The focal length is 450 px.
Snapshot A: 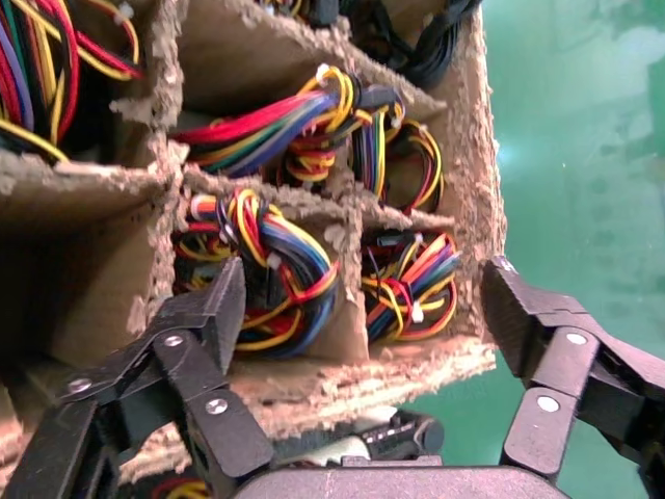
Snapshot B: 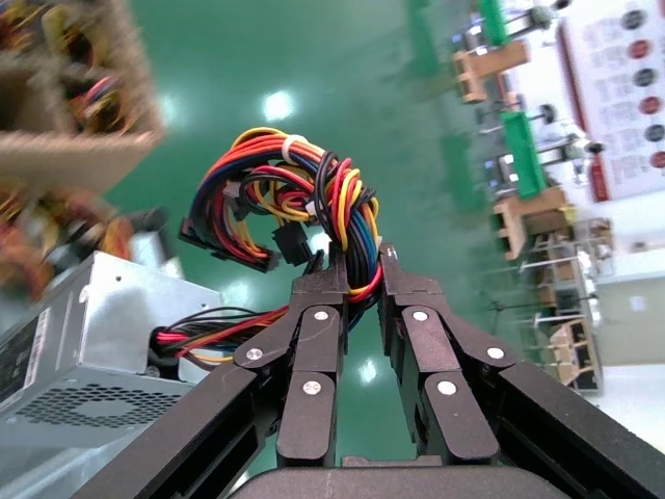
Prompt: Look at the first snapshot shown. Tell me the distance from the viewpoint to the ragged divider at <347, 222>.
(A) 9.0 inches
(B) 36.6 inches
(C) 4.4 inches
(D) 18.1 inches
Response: (A)

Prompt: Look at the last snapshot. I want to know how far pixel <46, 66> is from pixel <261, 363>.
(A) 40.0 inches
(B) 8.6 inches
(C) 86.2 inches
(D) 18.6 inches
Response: (D)

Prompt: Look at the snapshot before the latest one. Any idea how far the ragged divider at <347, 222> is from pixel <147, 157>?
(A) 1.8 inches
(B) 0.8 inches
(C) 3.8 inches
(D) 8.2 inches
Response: (C)

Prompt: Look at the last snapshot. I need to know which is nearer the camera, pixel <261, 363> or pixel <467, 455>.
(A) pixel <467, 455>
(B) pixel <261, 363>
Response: (A)

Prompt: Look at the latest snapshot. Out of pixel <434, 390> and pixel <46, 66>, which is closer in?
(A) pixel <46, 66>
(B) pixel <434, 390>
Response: (B)

